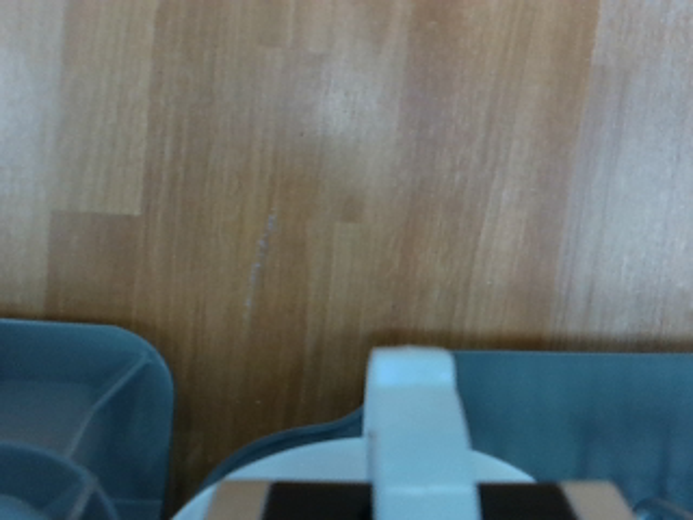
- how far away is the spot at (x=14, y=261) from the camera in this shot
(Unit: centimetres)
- 21.2cm
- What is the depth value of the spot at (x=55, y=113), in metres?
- 0.208m
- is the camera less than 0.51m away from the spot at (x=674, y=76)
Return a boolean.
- true
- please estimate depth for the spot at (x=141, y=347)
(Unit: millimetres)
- 209mm
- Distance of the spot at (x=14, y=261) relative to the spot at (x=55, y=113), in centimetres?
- 4.8cm
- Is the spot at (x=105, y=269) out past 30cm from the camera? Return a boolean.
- false
